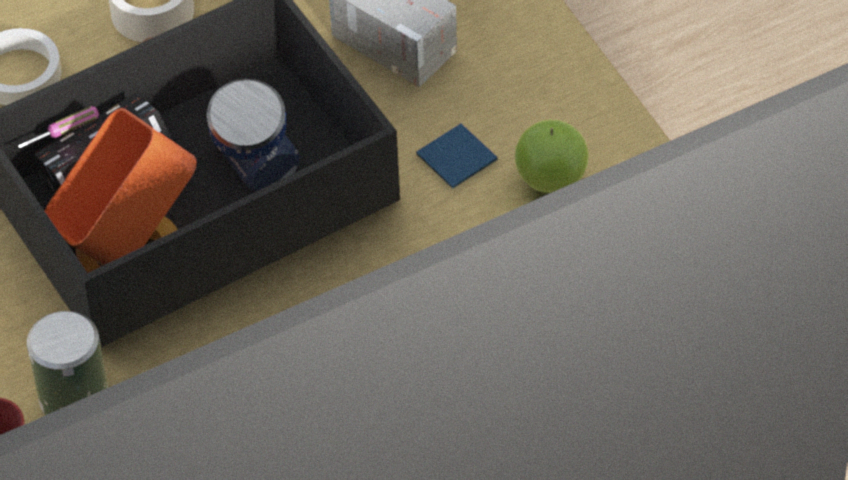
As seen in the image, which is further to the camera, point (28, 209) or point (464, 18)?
point (464, 18)

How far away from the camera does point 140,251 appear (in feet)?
10.958

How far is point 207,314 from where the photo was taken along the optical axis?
343.7cm

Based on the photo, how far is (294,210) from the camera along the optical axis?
3.432m

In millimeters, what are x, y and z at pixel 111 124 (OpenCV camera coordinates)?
(-337, -124, 3437)

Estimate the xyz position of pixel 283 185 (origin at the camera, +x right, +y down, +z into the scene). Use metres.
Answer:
(-0.149, -0.058, 3.389)

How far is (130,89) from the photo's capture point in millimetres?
3551

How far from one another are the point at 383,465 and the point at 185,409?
11.53 inches

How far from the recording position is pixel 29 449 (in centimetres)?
273.2

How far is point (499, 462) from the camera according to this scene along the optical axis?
10.281 feet

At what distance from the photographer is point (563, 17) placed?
3686mm

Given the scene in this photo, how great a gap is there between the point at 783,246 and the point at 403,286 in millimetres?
459

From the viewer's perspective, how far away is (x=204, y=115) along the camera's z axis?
3605 millimetres

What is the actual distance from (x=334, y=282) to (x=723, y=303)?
51.4cm

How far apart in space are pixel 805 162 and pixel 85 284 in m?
0.786

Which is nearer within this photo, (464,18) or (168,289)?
(168,289)

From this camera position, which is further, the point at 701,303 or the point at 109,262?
the point at 109,262

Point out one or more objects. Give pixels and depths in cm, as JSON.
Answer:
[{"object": "can", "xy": [65, 359], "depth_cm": 326.9}, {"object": "bin", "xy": [120, 188], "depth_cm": 335.1}]
